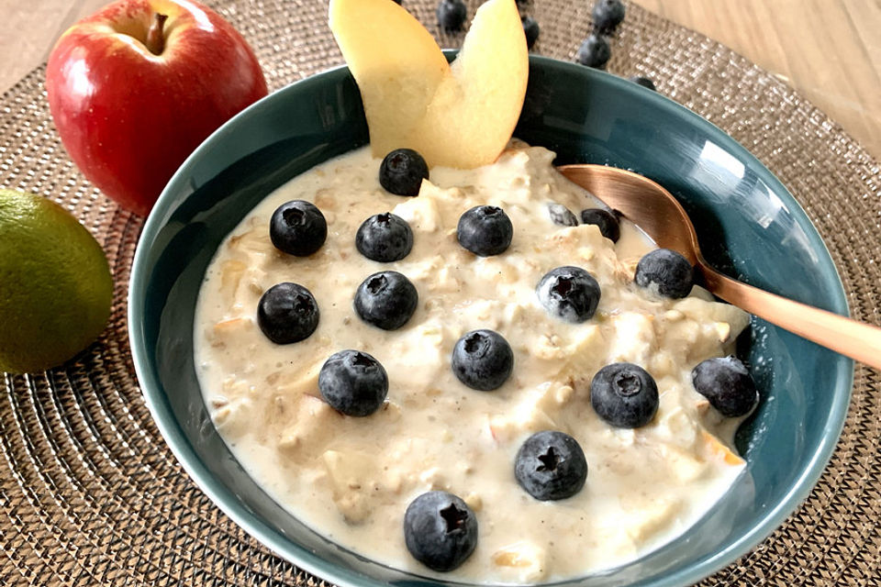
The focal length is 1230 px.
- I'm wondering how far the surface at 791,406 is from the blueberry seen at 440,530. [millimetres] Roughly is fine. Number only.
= 89
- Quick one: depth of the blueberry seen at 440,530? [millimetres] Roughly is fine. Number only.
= 241
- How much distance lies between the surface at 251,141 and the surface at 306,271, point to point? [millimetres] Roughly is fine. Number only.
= 37
